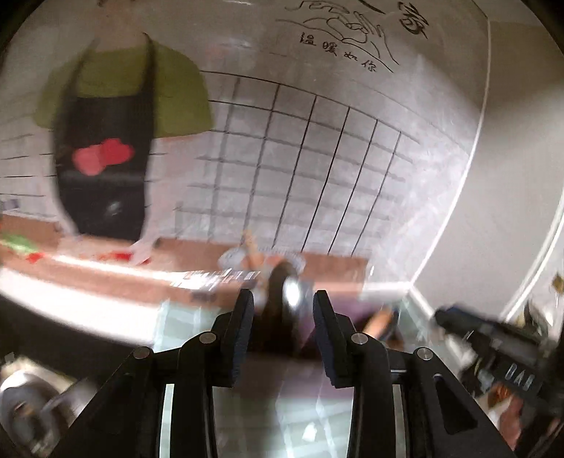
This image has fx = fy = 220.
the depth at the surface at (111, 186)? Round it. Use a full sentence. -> From the lens, the surface at (111, 186) is about 0.20 m away.
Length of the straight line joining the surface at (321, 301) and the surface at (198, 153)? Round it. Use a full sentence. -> A straight line from the surface at (321, 301) to the surface at (198, 153) would be 0.19 m long.
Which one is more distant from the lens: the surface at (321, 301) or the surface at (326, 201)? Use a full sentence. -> Measured from the camera, the farther of the surface at (321, 301) and the surface at (326, 201) is the surface at (326, 201).
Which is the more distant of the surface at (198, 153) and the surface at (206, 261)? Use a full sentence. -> Between the surface at (198, 153) and the surface at (206, 261), the one lying at greater depth is the surface at (206, 261).
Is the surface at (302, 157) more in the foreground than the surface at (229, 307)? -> Yes.
